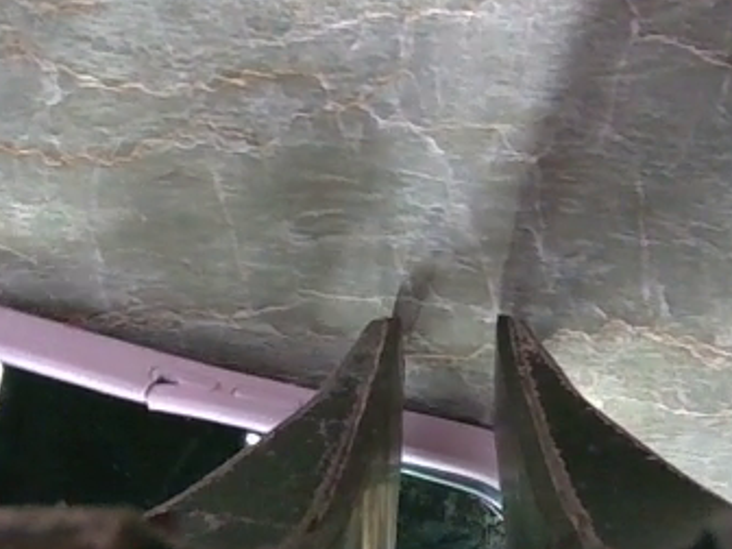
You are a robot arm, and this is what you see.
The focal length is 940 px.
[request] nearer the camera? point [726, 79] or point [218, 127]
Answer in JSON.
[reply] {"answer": "point [726, 79]"}
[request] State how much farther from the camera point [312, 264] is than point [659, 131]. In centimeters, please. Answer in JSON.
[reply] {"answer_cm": 3}
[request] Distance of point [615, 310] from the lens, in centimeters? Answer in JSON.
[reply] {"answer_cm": 14}
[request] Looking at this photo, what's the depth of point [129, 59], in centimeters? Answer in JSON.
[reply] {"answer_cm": 14}
